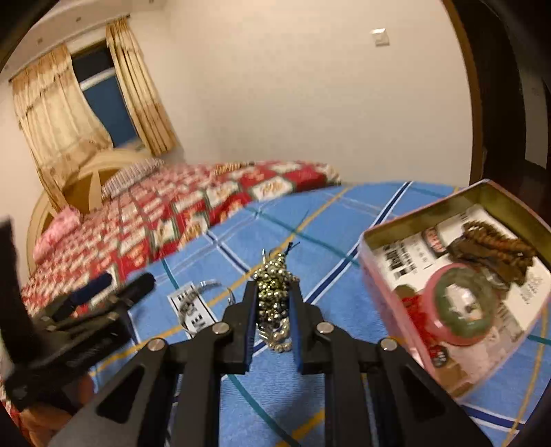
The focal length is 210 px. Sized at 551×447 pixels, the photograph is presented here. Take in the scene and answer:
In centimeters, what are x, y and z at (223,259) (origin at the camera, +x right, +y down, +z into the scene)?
(-5.9, 3.1, 26.6)

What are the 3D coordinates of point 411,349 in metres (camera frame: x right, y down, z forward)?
(0.082, 0.066, 0.089)

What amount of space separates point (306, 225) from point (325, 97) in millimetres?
1218

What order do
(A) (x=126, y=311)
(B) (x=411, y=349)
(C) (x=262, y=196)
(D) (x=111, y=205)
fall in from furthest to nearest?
(D) (x=111, y=205) → (C) (x=262, y=196) → (A) (x=126, y=311) → (B) (x=411, y=349)

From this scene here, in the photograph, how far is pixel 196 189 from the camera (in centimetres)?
58.2

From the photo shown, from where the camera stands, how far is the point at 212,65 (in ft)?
4.634

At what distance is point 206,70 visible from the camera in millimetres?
1497

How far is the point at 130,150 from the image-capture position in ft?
5.435

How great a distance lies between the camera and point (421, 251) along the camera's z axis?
0.556ft

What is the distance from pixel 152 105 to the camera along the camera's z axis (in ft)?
5.257

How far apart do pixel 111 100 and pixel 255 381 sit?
252.9 centimetres

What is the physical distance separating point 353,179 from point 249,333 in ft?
4.806

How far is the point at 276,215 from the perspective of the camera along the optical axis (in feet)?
0.986

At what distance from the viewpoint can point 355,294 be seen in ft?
0.569

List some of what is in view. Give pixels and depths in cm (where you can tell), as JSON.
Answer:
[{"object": "blue checked cloth", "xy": [344, 224], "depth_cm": 24.4}, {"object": "green bangle", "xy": [461, 306]}, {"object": "open pink tin", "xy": [458, 275]}]

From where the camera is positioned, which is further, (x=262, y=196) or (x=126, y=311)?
(x=262, y=196)

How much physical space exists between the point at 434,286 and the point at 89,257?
2.623 feet
